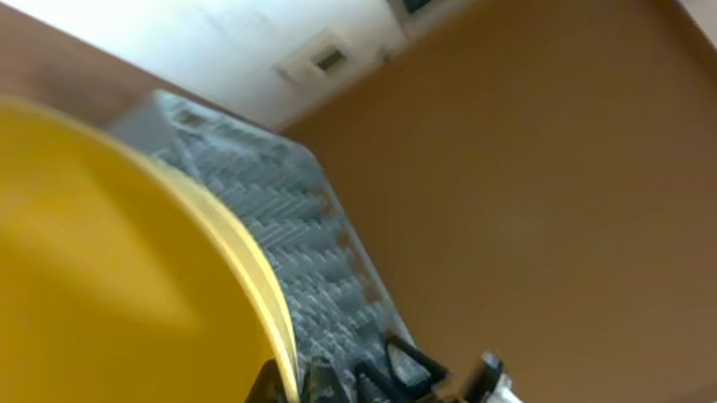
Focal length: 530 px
Please tell me the depth of the spot at (x=704, y=272) as seen from the camera. [inches]
about 36.6 in

Give me the depth of the spot at (x=491, y=17). [inches]
about 42.8 in

distance camera the spot at (x=418, y=394)
[inches]
about 22.2 in

Can you measure the spot at (x=246, y=82) to the spot at (x=491, y=17)? [inches]
about 20.0 in

Depth reading at the spot at (x=246, y=82)? [inches]
about 38.8 in

Tell me the distance between the camera and the spot at (x=587, y=359). [inches]
about 37.7 in

